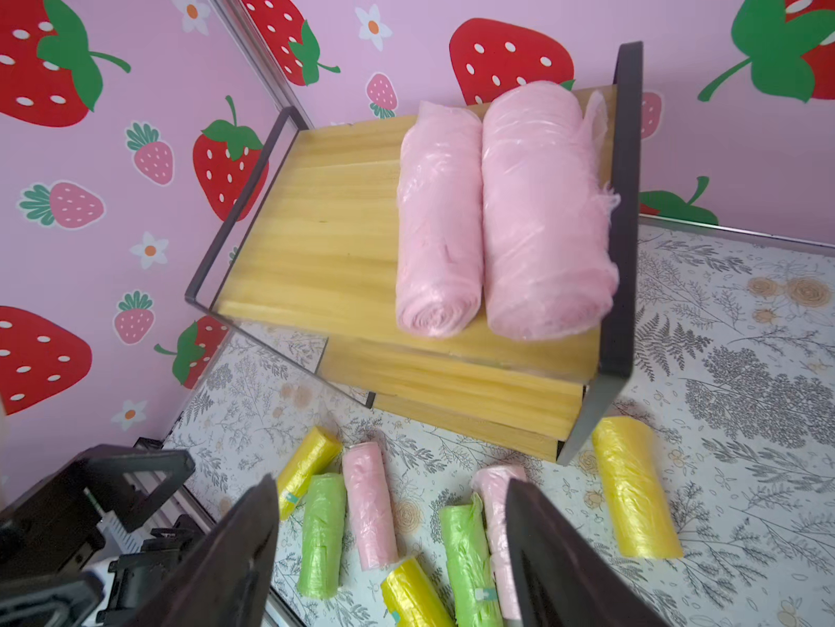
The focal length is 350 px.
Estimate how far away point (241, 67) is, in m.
0.696
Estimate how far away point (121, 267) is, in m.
0.623
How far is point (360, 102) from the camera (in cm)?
69.9
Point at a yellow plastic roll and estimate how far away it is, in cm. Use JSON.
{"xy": [622, 436], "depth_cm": 40.7}
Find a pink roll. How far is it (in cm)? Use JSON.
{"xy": [549, 266], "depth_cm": 15.5}
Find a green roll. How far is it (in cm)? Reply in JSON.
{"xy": [469, 565], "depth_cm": 40.4}
